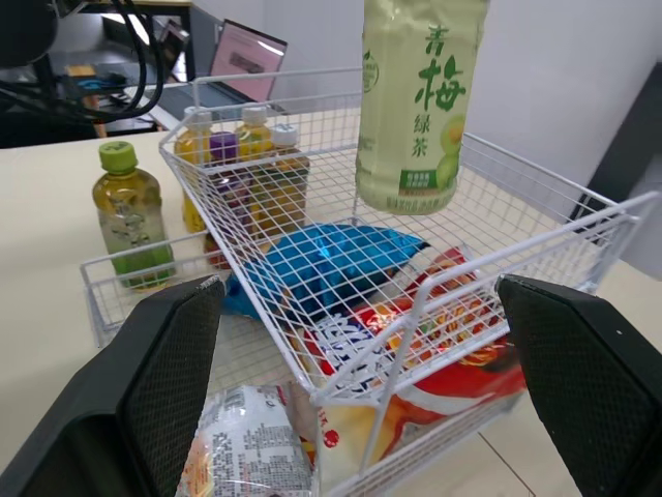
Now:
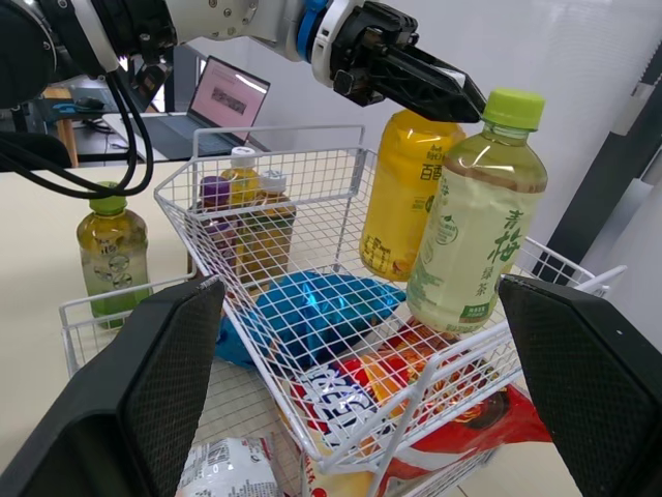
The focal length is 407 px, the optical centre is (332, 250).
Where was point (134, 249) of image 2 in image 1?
[149, 207]
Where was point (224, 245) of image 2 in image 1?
[237, 204]
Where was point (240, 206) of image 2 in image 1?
[248, 159]
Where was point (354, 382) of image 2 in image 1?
[364, 328]
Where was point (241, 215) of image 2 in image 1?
[251, 170]
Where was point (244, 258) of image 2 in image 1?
[258, 215]
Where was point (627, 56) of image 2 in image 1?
out of view
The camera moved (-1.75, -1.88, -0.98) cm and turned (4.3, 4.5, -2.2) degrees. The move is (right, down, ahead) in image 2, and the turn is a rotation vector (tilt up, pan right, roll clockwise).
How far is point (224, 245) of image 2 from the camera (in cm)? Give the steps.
Match in image 1: (237, 204)
Lens distortion: small
With the camera's turn undone = (237, 204) rotated by (-4.3, -4.5, 2.2) degrees = (205, 230)
Disparity in x = 205 - 224 = -19 px
Pixels from centre = 205 - 332 = -127 px
Depth = (focal length * move right - pixels from centre * move ahead) / disparity = (407 * (-1.75) - (-127) * (-0.98)) / (-19) = (-712.25 - 124.46) / (-19) = -836.71 / (-19) = 44.0 cm
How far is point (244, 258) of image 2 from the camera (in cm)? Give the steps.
Match in image 1: (258, 215)
Lens distortion: small
With the camera's turn undone = (258, 215) rotated by (-4.3, -4.5, 2.2) degrees = (226, 242)
Disparity in x = 226 - 244 = -18 px
Pixels from centre = 226 - 332 = -106 px
Depth = (focal length * move right - pixels from centre * move ahead) / disparity = (407 * (-1.75) - (-106) * (-0.98)) / (-18) = (-712.25 - 103.88) / (-18) = -816.13 / (-18) = 45.3 cm
